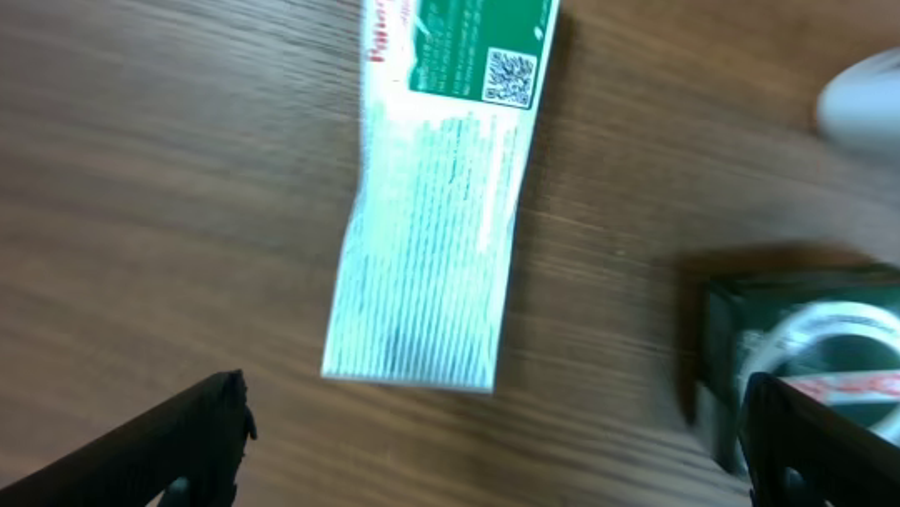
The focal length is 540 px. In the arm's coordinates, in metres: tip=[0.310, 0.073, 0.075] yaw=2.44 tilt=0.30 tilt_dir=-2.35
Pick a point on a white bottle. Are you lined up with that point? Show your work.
White bottle: at (899, 112)
Where the gripper would land: (491, 297)
Error right in the picture ≈ 0.119 m
Error up in the picture ≈ 0.054 m
Picture right, in the arm's axes = (cos(yaw), sin(yaw)) = (cos(2.44), sin(2.44)) = (-0.764, 0.645)
Picture up, in the arm's axes = (-sin(yaw), cos(yaw)) = (-0.645, -0.764)
Move = error right × picture right + error up × picture up = 0.119 × (-0.764, 0.645) + 0.054 × (-0.645, -0.764) = (-0.126, 0.035) m
Goal = tip + move = (0.310, 0.073) + (-0.126, 0.035) = (0.184, 0.108) m
Length of the move = √((-0.126)² + 0.035²) = 0.131 m
Lined up (within 0.02 m)? 0.131 ≥ 0.02, so no
